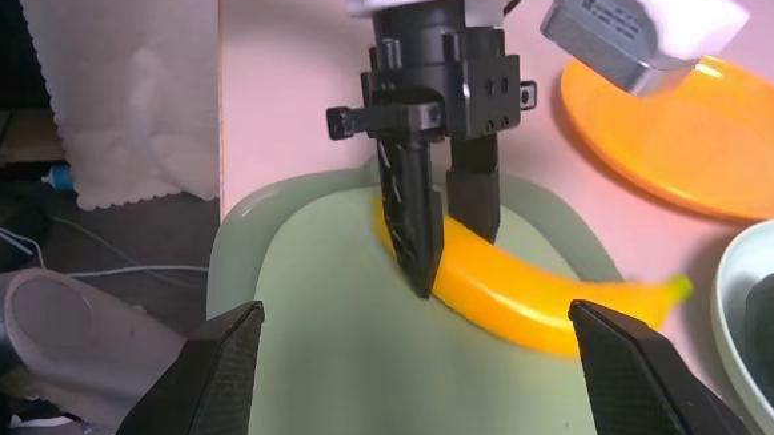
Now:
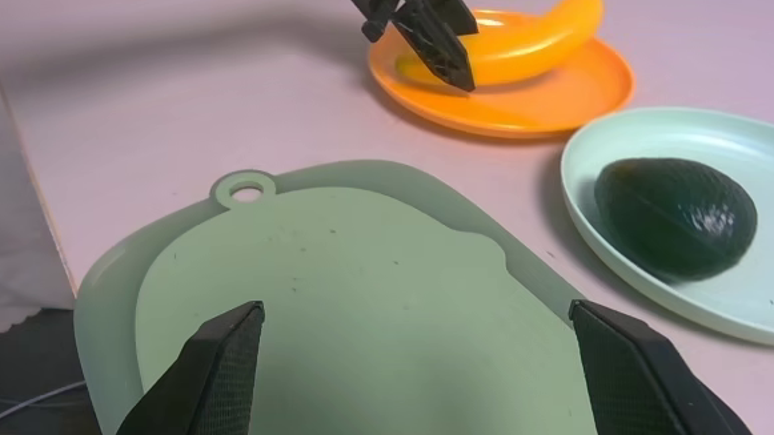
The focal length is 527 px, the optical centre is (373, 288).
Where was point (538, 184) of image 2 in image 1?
[691, 261]
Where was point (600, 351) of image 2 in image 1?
on the gripper
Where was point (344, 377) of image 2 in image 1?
[426, 385]
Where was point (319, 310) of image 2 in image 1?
[425, 313]
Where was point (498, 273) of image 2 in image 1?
hidden
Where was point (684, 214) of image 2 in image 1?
out of view
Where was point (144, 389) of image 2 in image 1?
hidden
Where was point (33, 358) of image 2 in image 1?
[162, 232]
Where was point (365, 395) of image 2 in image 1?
[439, 410]
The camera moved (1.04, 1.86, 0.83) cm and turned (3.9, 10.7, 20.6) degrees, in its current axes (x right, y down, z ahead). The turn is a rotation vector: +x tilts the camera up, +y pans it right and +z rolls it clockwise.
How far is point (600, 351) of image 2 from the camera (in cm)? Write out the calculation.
Match in image 1: it moves with the camera, so can't triangulate
Depth: about 11.1 cm
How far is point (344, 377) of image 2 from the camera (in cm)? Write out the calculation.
Match in image 1: (426, 385)
Lens distortion: small
With the camera's turn undone = (426, 385) rotated by (-3.9, -10.7, -20.6) degrees = (367, 413)
Disparity in y = 413 - 377 = 36 px
Pixels from centre = 413 - 288 = 125 px
Depth = (focal length * move down - pixels from centre * move ahead) / disparity = (527 * 1.86 - 125 * 0.83) / 36 = (980.22 - 103.75) / 36 = 876.47 / 36 = 24.3 cm
